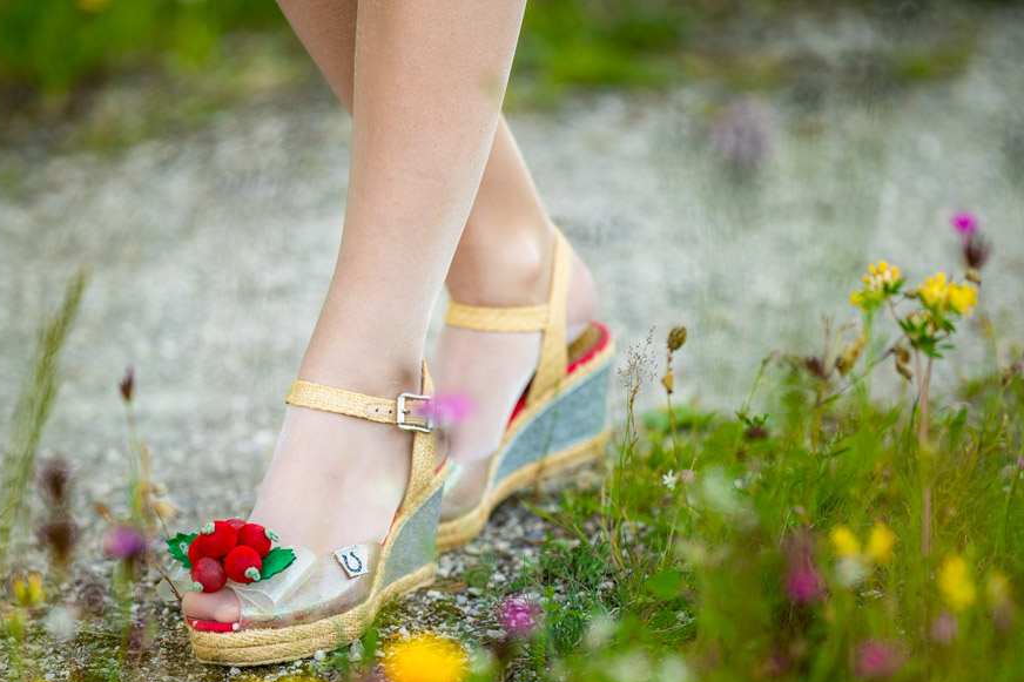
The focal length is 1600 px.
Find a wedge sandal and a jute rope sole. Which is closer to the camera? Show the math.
Wedge sandal: at (543, 409), depth ≈ 121.4 cm
Jute rope sole: at (304, 632), depth ≈ 101.2 cm
Comparison: 101.2 < 121.4
Closer: jute rope sole
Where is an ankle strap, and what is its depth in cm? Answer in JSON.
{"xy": [531, 321], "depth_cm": 118.7}
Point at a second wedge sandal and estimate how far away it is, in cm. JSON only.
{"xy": [307, 580], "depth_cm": 101.9}
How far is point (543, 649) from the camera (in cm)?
97.6
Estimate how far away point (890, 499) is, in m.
1.048
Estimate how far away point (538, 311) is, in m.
1.189
